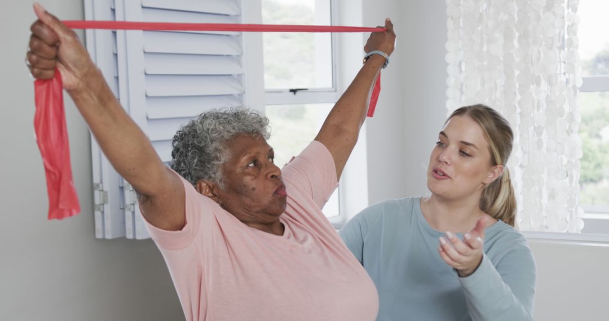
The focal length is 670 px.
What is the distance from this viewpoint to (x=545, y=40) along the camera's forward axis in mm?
3314

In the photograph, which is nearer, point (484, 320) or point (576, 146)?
point (484, 320)

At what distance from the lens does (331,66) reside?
152 inches

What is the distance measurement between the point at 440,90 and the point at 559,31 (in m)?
0.83

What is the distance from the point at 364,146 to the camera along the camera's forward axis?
12.5 ft

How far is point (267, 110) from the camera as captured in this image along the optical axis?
11.4 ft

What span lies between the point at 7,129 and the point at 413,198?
1315mm

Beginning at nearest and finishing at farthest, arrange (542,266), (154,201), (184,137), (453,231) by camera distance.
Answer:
(154,201) < (184,137) < (453,231) < (542,266)

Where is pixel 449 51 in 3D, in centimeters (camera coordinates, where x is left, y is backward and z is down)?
(-77, -353, -58)

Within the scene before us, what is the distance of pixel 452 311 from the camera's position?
2037 mm

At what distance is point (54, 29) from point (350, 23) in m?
2.85

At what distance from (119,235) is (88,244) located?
12cm

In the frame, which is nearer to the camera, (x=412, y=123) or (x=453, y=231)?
(x=453, y=231)

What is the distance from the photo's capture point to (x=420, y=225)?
2.18 metres

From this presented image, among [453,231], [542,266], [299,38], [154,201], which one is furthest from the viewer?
[299,38]

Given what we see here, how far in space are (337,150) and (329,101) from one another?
180 centimetres

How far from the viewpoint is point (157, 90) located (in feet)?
7.46

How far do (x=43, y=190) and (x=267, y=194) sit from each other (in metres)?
0.79

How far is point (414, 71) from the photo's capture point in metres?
4.05

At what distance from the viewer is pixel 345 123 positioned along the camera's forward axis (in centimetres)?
205

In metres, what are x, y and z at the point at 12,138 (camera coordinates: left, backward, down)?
(0.85, -1.95, -0.07)

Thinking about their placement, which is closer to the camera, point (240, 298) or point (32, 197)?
point (240, 298)

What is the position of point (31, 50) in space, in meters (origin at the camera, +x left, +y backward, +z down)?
(0.46, -1.12, -0.18)
